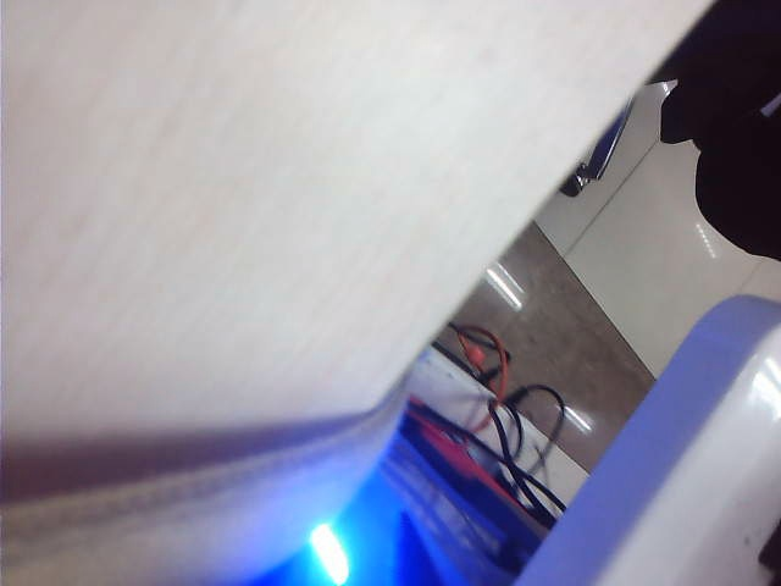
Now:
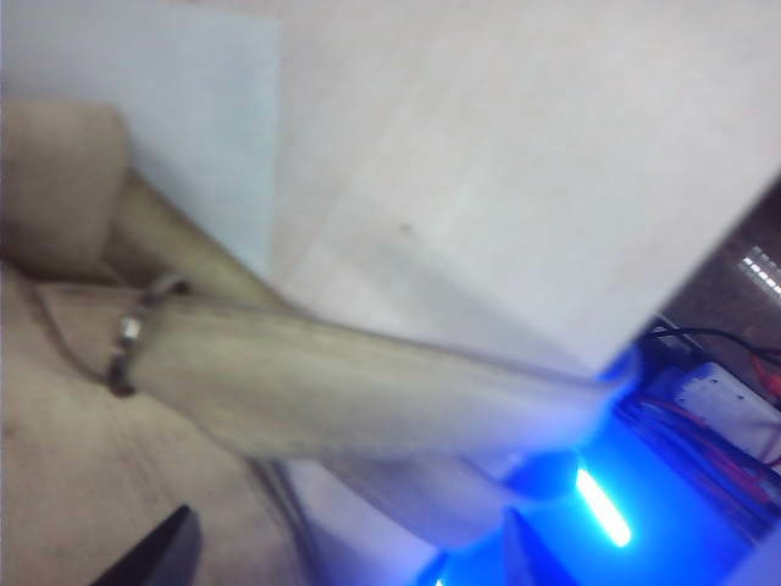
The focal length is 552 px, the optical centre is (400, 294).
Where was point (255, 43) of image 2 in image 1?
out of view
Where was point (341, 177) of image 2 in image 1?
out of view
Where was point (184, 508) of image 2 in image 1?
on the gripper
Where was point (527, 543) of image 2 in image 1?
on the gripper
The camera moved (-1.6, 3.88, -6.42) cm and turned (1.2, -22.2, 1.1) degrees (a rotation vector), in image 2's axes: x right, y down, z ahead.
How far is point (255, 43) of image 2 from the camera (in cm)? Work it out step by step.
In image 1: out of view, so can't triangulate
Estimated depth ≈ 12.4 cm
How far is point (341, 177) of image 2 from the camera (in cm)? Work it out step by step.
In image 1: out of view, so can't triangulate
Estimated depth ≈ 13.2 cm
